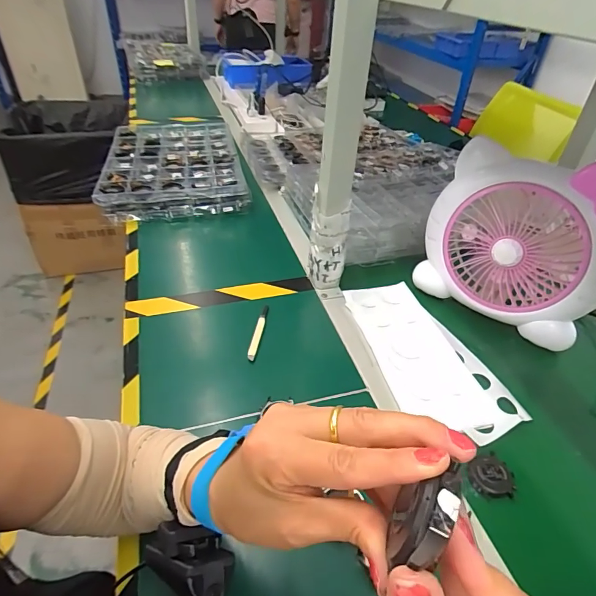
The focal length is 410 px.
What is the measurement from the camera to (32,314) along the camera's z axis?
1.635 m

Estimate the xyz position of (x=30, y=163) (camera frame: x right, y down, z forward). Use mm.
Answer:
(-979, -492, 1500)

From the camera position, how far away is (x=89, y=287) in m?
1.792

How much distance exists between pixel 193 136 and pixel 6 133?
84.6 centimetres

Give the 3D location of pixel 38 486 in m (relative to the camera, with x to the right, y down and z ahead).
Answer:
(-0.170, 0.124, 0.269)

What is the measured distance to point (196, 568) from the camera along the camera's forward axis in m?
0.243

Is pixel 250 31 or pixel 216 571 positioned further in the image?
pixel 250 31

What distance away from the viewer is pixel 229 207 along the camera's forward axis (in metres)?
0.859

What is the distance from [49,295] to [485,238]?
5.647 ft

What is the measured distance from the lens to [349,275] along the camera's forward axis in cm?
78.4

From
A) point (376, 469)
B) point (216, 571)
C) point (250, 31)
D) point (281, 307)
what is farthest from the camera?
point (250, 31)

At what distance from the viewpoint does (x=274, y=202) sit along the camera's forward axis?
96.1 centimetres

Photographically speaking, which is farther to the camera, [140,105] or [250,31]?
[250,31]

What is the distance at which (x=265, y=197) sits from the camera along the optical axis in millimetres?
951

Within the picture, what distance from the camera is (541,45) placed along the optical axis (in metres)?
2.004

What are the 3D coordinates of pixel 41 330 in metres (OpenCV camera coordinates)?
(-0.996, 0.125, 1.589)

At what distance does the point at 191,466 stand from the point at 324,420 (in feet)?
0.410

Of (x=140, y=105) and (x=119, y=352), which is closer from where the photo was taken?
(x=119, y=352)

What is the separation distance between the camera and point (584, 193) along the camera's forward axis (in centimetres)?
50.8

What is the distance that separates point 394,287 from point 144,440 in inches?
18.76

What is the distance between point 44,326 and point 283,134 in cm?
118.8

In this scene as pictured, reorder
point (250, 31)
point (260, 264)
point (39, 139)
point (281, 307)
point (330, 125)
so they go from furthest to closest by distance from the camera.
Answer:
point (250, 31) → point (39, 139) → point (260, 264) → point (281, 307) → point (330, 125)

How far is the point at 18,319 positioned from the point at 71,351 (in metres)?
0.301
